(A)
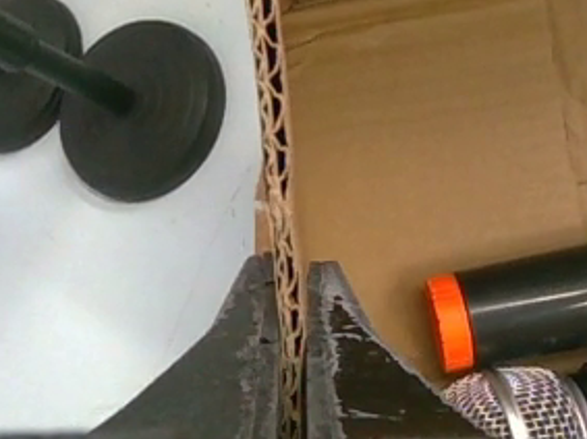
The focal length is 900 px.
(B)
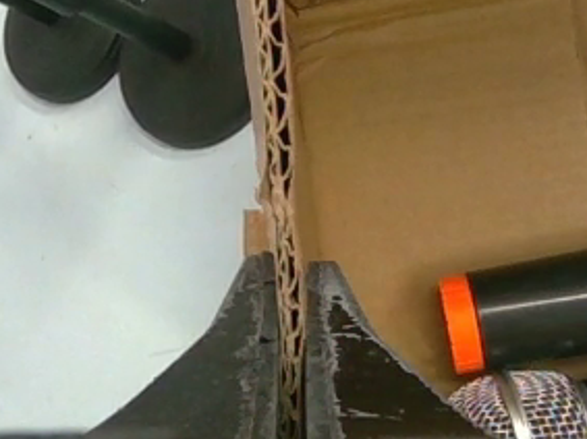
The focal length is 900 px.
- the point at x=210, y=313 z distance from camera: 19.8 inches.
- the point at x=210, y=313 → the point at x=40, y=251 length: 5.5 inches.
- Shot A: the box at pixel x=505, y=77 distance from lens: 12.4 inches.
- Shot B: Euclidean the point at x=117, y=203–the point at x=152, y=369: 4.1 inches.
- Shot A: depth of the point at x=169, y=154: 20.0 inches.
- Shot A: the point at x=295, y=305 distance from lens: 4.6 inches.
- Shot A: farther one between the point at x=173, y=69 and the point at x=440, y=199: The point at x=173, y=69.
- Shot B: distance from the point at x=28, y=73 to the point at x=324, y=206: 13.4 inches.
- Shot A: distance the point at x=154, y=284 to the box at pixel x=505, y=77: 10.4 inches.
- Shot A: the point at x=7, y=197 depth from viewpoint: 22.5 inches.
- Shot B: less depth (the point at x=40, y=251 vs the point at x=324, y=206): The point at x=324, y=206.
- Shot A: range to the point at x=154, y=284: 20.1 inches.
